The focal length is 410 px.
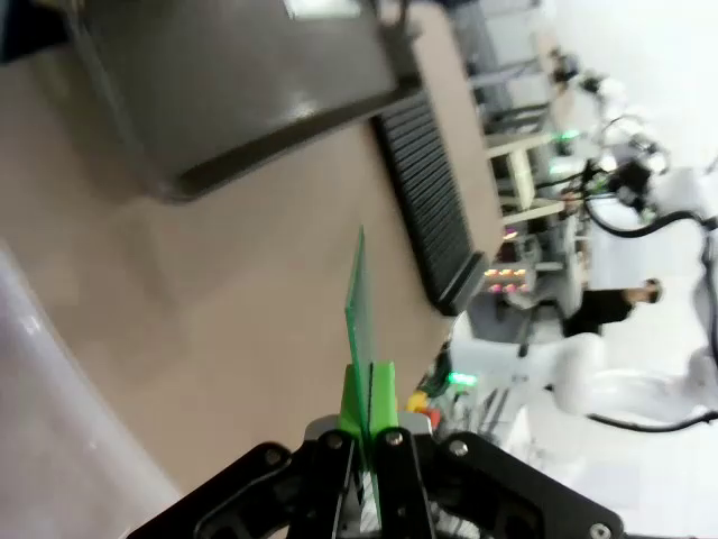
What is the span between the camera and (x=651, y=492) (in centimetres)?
208.5

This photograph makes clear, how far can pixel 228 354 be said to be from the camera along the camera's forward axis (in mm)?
371

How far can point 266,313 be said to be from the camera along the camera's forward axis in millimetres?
410

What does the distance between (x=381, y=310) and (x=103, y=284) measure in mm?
378

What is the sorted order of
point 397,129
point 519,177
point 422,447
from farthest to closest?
point 519,177, point 397,129, point 422,447

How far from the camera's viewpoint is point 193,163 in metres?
0.321

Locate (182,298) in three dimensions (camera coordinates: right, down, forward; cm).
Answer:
(-15.5, 2.0, 33.4)

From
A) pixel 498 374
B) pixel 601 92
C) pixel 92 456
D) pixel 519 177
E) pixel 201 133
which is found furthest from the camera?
pixel 601 92

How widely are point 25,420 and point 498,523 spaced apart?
0.315 metres

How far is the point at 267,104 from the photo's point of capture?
0.379m

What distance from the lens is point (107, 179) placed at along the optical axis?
0.906 feet

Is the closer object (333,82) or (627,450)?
(333,82)

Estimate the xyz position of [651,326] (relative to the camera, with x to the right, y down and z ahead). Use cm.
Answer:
(292.4, 50.7, 332.3)

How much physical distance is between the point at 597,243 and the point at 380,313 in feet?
7.678

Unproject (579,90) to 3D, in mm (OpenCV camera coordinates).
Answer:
(1627, -1366, 2486)

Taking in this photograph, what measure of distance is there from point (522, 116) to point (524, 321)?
72.67 inches

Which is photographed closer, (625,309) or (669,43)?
(625,309)

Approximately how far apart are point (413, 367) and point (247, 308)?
0.334 m

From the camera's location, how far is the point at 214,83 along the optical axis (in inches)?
13.04

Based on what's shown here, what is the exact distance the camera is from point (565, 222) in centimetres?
235.8

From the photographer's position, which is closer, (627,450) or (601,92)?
(601,92)

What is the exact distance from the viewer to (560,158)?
87.52 inches

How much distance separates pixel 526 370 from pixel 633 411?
0.919ft
